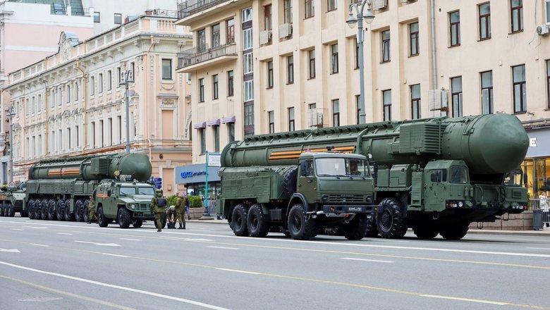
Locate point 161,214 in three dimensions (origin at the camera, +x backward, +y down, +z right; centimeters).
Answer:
(-3775, 224, -425)

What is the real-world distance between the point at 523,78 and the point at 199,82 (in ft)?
95.5

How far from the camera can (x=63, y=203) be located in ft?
182

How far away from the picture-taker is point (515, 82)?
130ft

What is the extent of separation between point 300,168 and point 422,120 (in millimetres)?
3821

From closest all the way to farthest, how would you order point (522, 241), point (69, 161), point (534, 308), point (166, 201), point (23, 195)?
point (534, 308) < point (522, 241) < point (166, 201) < point (69, 161) < point (23, 195)

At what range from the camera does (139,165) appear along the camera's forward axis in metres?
49.4

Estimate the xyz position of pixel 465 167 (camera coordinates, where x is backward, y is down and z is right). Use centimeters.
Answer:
(-2797, 34, 531)

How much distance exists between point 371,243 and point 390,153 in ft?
14.2

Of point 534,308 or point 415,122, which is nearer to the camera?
point 534,308

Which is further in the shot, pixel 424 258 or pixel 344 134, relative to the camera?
pixel 344 134

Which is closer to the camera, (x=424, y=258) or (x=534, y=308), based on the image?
(x=534, y=308)

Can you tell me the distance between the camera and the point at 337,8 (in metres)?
49.4

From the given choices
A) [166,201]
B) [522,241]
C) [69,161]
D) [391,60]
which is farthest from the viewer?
[69,161]

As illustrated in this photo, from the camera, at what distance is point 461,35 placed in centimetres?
4206

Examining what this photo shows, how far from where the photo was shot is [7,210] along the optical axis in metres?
69.1

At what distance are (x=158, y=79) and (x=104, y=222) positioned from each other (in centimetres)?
2805

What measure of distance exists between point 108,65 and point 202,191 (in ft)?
50.8

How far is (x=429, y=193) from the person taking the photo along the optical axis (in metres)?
28.4

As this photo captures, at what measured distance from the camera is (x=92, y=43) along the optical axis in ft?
258

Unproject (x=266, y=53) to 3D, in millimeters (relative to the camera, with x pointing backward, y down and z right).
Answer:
(-55812, -5660, -450)

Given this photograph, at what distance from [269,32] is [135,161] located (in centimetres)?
1141

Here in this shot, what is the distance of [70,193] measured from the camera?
54.5 metres
